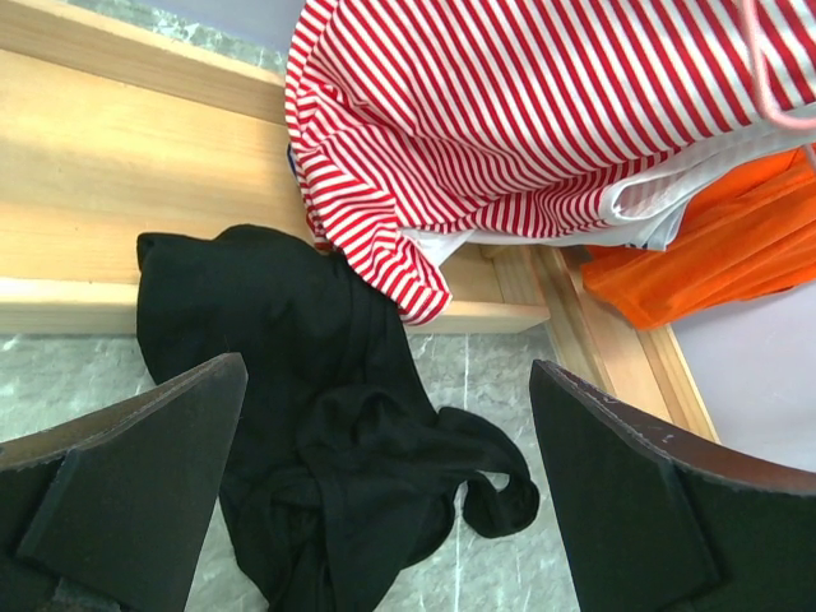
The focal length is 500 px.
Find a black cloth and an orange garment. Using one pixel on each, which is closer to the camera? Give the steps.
Black cloth: pixel (347, 468), depth ~ 35.7 cm
Orange garment: pixel (743, 245), depth ~ 42.5 cm
Comparison: 35.7 < 42.5
Closer: black cloth
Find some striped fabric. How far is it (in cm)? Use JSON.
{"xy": [443, 115], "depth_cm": 36.6}
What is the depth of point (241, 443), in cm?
35.0
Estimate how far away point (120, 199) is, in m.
0.375
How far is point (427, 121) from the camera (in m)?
0.376
